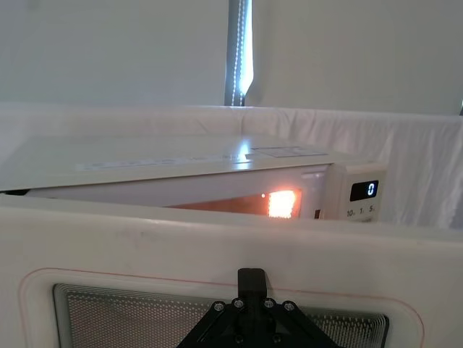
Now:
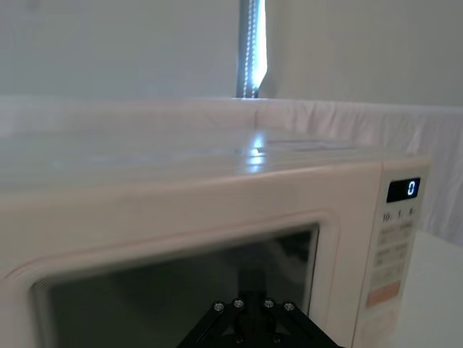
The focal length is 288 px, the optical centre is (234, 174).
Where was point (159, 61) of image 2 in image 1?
[152, 69]
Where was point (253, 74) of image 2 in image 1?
[241, 82]
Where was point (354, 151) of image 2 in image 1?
[324, 157]
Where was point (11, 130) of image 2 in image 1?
[21, 135]
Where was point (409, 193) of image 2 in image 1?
[369, 193]
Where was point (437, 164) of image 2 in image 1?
[408, 166]
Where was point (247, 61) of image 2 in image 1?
[234, 69]
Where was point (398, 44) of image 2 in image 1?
[374, 56]
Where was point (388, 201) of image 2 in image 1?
[351, 200]
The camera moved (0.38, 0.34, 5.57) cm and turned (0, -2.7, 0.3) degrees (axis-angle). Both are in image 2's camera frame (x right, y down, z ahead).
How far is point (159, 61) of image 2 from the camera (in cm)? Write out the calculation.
Same point in image 1: (152, 69)
Lens distortion: small
Without the rotation = (152, 69) rotated by (0, 2.7, -0.3) degrees = (166, 71)
Disparity in y = 71 - 61 = 10 px
Pixels from centre = 71 - 174 = -103 px
Depth = (focal length · move down - pixels from centre · move ahead) / disparity = (288 · 0.34 - (-103) · 5.57) / 10 = (97.92 - (-573.71)) / 10 = 671.63 / 10 = 67.2 cm
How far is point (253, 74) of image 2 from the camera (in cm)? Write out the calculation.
Same point in image 1: (241, 82)
Lens distortion: small
Without the rotation = (241, 82) rotated by (0, 2.7, -0.3) degrees = (254, 82)
Disparity in y = 82 - 74 = 8 px, too small to triangulate
Depth by eye ≈ 79.0 cm
